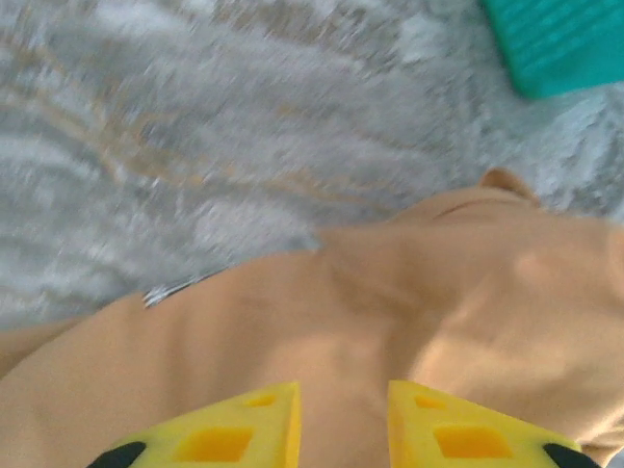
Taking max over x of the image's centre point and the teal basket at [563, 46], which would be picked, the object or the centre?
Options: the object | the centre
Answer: the object
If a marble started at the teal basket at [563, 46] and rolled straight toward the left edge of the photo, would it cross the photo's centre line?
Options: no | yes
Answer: yes
